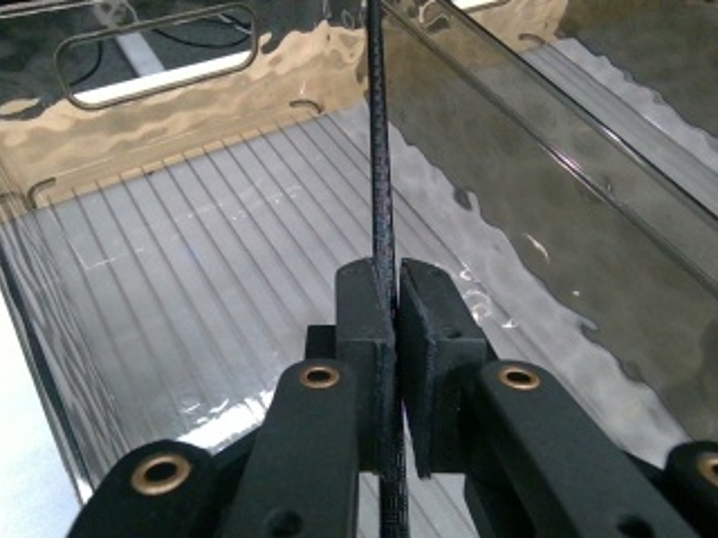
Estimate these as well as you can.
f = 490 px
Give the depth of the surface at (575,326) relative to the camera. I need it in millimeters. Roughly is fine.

181 mm.

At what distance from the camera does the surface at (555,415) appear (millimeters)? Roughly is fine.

64 mm.

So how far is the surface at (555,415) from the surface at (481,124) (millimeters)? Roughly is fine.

137 mm.

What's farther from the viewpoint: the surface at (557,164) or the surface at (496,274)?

The surface at (496,274).

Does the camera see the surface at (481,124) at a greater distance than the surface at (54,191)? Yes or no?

No.

